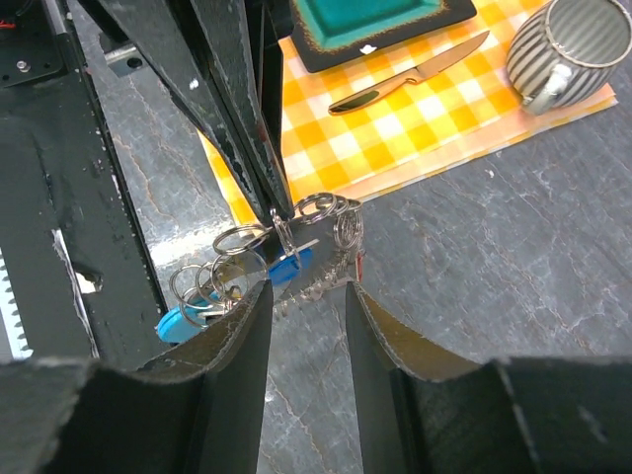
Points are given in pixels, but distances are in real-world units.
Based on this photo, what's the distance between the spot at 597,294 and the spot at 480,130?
Around 20.3 centimetres.
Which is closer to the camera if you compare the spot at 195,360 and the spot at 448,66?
The spot at 195,360.
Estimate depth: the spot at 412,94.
Around 41.2 centimetres.
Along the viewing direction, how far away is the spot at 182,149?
Around 38.5 centimetres.
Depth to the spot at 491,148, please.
Around 40.5 centimetres.
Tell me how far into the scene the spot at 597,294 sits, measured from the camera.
Around 38.1 centimetres.
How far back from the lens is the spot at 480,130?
Around 40.8 centimetres.
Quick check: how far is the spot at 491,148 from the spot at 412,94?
Around 10.1 centimetres.
